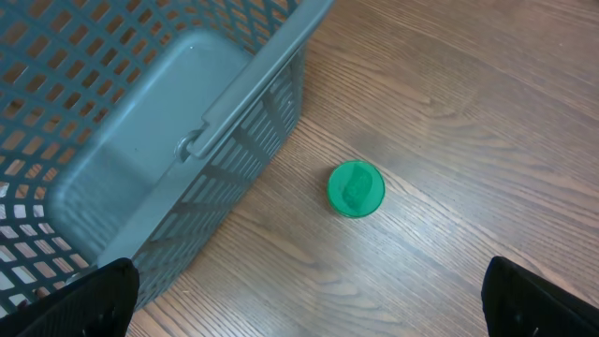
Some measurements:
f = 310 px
the green-lidded jar - width	6.6 centimeters
the grey basket depth estimate	43.3 centimeters
measured distance the grey basket @ (141, 140) to the green-lidded jar @ (356, 190)	31.0 centimeters
the green-lidded jar depth	34.8 centimeters
